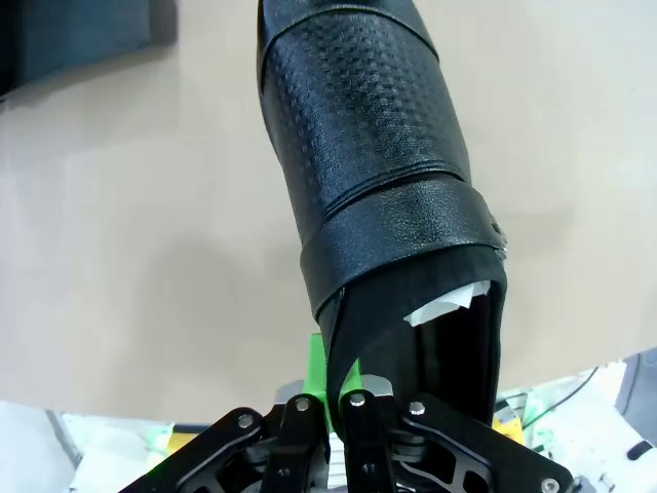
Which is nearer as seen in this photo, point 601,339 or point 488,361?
point 488,361

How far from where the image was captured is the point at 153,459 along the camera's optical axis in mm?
499

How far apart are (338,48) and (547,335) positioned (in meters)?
0.379

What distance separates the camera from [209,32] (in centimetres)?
27.6

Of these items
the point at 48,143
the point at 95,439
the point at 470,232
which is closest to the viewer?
the point at 470,232

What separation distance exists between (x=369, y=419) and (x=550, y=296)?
0.340 meters

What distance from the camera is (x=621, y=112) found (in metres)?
0.303

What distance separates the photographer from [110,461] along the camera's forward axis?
1.512ft

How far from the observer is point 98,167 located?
29.9 centimetres

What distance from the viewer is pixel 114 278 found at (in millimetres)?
325

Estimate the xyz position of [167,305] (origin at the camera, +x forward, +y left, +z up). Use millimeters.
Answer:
(334, 156, -51)

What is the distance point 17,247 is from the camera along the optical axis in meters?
0.312

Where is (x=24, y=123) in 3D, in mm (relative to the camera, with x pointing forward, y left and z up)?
(280, 323, 136)

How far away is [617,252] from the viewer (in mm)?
341

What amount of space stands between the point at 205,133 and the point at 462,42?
243mm

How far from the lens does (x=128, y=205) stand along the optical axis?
0.309 m

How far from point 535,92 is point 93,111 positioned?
42.1 cm

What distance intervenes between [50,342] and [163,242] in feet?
0.686

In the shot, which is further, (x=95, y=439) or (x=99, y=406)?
(x=95, y=439)

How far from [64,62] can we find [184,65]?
0.109 metres

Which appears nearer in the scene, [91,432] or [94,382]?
[94,382]

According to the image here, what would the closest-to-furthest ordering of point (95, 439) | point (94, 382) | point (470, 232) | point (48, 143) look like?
point (470, 232), point (48, 143), point (94, 382), point (95, 439)

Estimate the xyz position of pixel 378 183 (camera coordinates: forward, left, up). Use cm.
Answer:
(11.0, -1.4, 2.1)
